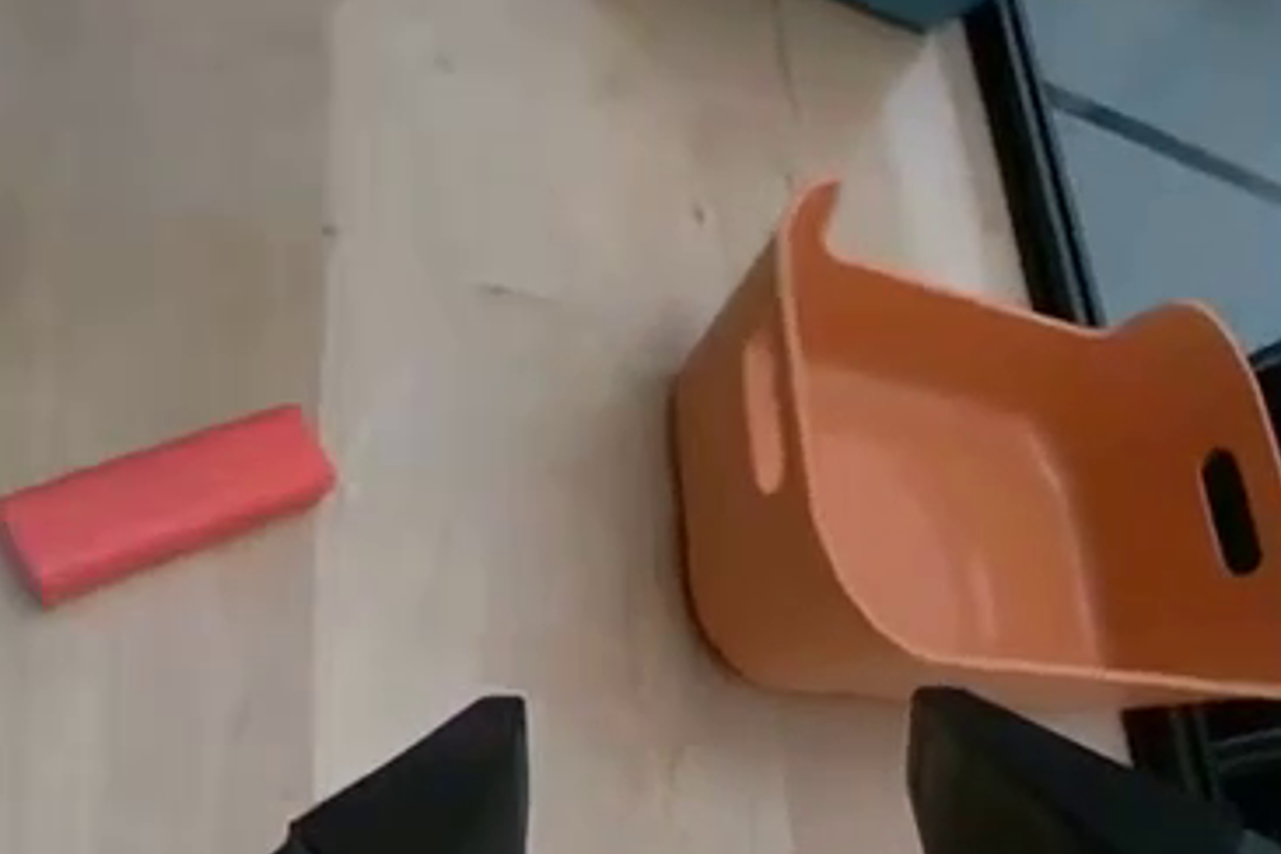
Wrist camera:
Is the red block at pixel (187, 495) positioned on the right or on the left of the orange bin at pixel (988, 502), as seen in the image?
Left
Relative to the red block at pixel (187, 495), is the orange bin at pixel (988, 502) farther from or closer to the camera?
Farther
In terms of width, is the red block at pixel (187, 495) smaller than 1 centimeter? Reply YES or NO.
NO
